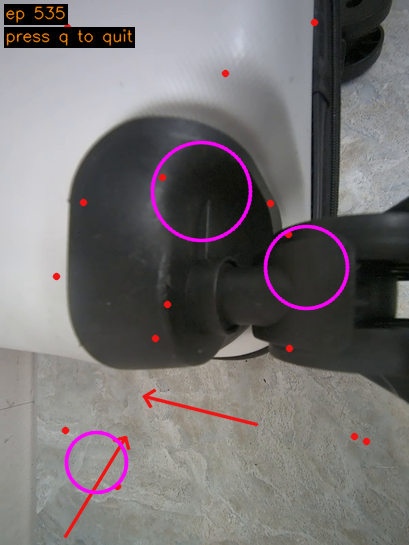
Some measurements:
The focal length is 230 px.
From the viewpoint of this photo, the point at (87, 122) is 2.8 inches away.
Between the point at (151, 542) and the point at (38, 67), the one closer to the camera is the point at (38, 67).
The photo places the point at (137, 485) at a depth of 10.5 inches.
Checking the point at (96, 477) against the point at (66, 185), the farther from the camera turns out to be the point at (96, 477).
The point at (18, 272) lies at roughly 2.9 inches from the camera.
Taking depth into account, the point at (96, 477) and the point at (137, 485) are 2.7 inches apart.
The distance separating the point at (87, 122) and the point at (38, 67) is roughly 0.8 inches.
